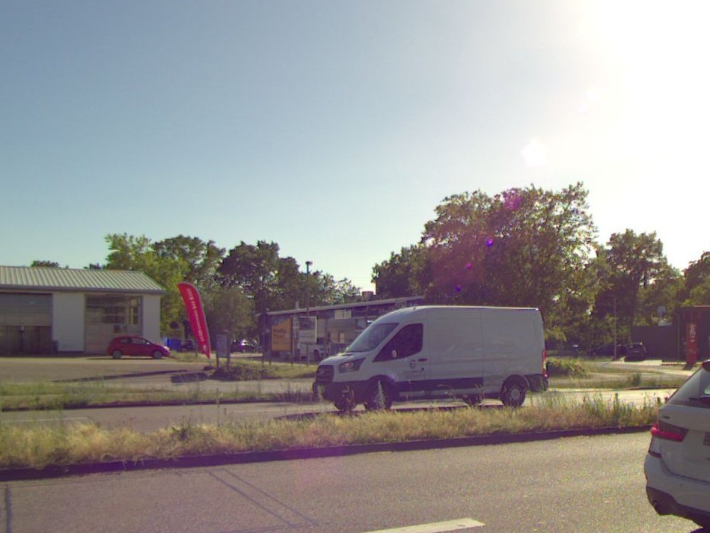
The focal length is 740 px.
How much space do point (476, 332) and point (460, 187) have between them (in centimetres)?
1460

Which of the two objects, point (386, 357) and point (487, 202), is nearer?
point (386, 357)

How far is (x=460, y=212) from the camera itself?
31.6 meters

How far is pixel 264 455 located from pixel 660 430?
16.7ft

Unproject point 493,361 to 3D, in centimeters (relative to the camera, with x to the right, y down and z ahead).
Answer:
(340, 222, 1764)

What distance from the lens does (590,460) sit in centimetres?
806

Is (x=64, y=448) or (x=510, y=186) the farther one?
(x=510, y=186)

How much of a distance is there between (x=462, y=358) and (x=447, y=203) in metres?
14.8

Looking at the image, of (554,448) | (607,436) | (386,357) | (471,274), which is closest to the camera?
(554,448)

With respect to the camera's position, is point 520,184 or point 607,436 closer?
point 607,436

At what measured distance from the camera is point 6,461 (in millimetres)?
7756

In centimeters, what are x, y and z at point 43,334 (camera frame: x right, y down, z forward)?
(-2333, 503, 5781)

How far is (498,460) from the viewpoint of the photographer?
839 cm

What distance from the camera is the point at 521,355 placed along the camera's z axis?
18.0 meters

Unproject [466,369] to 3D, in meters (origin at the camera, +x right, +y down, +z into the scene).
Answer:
(2.68, 2.35, 17.29)

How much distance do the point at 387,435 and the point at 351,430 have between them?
475 millimetres

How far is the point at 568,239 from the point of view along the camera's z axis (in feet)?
106

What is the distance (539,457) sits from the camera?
8.36 m

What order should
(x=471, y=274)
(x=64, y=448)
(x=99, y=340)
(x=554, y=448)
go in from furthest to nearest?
1. (x=99, y=340)
2. (x=471, y=274)
3. (x=554, y=448)
4. (x=64, y=448)

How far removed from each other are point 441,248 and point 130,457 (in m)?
26.5

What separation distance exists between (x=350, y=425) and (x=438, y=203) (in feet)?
81.8

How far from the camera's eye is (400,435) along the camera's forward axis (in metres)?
9.64

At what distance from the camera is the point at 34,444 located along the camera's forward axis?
8.09 m
